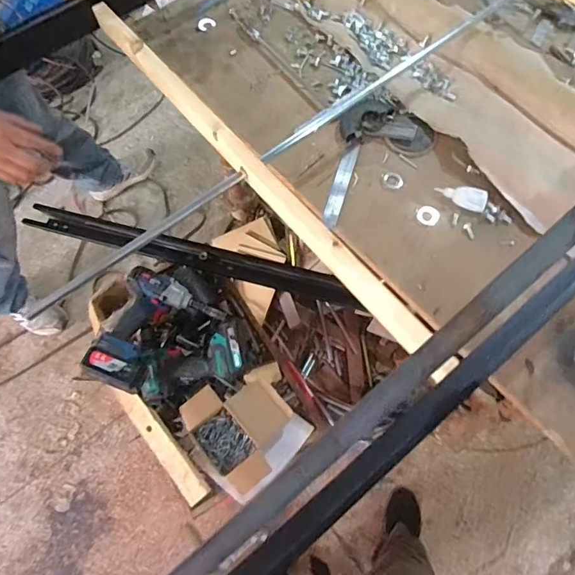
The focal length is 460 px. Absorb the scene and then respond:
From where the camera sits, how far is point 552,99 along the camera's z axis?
83.6 centimetres

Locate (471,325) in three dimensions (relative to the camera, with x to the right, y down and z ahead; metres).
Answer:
(0.156, 0.033, 0.382)

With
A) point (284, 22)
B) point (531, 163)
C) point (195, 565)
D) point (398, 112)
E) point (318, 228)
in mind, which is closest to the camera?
point (195, 565)

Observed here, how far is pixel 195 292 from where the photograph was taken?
1.09 metres

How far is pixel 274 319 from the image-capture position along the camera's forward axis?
160.5 cm

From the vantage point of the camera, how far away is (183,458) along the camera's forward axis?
0.92 m

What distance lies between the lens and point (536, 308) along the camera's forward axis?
23.49 inches

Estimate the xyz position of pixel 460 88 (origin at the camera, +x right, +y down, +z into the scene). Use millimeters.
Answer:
(340, -390, 886)

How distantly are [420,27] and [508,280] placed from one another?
80.2 centimetres

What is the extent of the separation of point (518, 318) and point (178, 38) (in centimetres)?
90.4

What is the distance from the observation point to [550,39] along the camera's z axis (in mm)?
965

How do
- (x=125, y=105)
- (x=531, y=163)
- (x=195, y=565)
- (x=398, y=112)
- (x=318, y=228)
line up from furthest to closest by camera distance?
(x=125, y=105), (x=398, y=112), (x=531, y=163), (x=318, y=228), (x=195, y=565)

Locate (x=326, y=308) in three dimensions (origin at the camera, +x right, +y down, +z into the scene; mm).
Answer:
(137, 72, 1588)

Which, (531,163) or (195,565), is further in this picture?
(531,163)

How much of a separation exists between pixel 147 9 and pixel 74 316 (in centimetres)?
108.8

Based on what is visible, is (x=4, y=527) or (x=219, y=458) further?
(x=4, y=527)

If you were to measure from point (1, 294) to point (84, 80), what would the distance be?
119.1 cm

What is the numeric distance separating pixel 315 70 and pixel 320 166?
0.25 metres

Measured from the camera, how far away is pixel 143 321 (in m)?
0.95

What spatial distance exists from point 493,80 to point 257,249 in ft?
3.27

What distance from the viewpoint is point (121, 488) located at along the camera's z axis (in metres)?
1.45

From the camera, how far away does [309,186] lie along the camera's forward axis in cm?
84.2

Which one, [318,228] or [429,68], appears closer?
[318,228]
